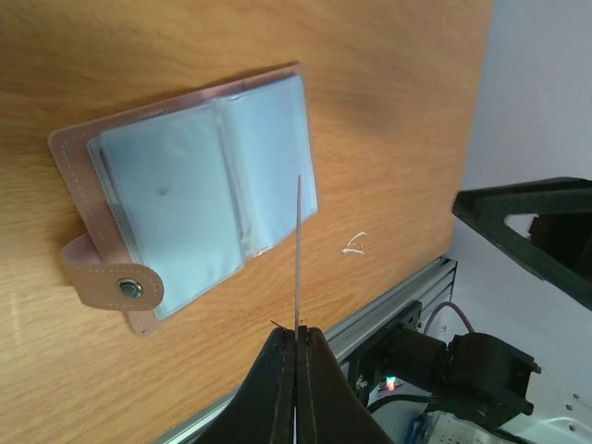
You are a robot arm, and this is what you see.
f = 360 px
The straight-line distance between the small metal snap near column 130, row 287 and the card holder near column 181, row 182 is 6 cm.
